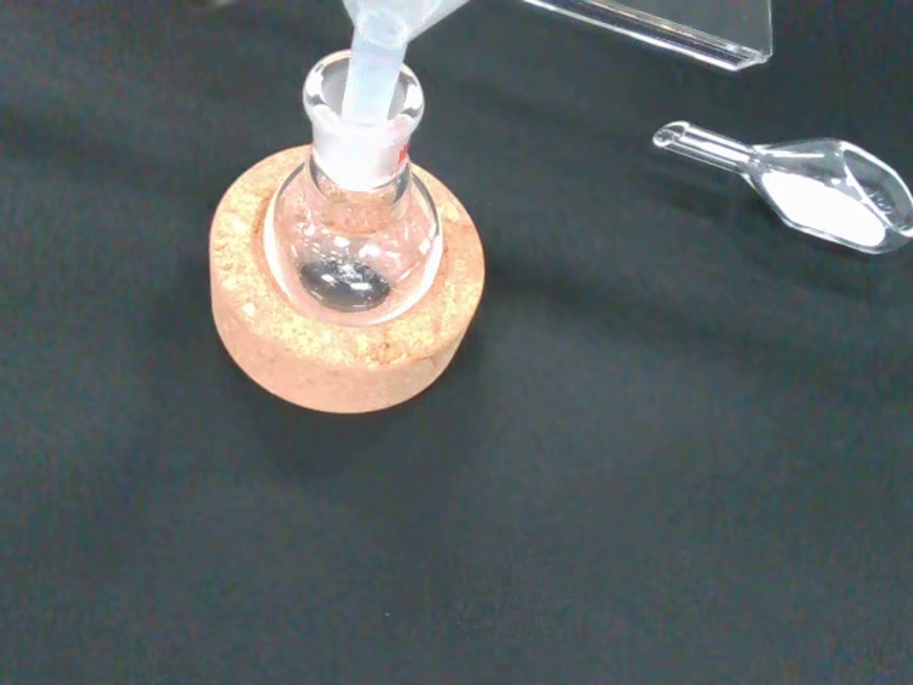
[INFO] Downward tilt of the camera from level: 57 degrees
